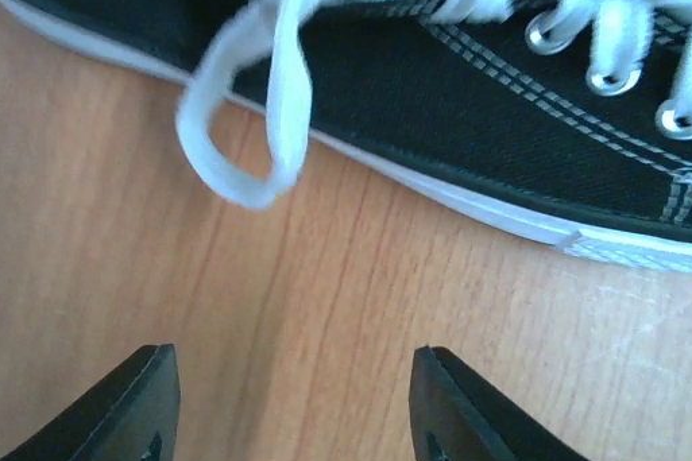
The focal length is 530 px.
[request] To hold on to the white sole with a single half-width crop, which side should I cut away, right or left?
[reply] Left.
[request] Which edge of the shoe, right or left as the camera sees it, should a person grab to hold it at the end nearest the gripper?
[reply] Left.
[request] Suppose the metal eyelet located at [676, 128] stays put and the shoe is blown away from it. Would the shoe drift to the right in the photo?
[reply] No.
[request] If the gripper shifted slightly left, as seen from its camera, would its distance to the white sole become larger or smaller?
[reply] Larger.
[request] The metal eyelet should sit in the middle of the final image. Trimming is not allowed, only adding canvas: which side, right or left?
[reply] Right.
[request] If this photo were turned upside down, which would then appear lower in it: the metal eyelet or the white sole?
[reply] The metal eyelet.
